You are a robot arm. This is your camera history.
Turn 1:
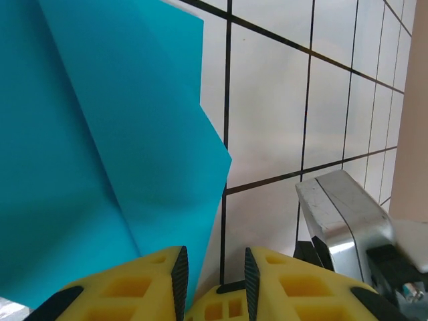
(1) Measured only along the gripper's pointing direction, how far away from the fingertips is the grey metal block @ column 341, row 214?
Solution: 1.0 cm
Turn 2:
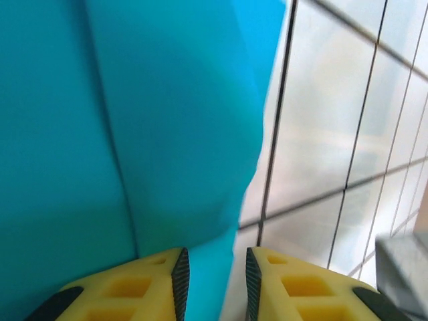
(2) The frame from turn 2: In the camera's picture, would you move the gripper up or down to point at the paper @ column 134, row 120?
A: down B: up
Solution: B
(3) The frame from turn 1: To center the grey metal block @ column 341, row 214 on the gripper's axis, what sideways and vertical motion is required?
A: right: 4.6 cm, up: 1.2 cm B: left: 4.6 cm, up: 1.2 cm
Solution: A
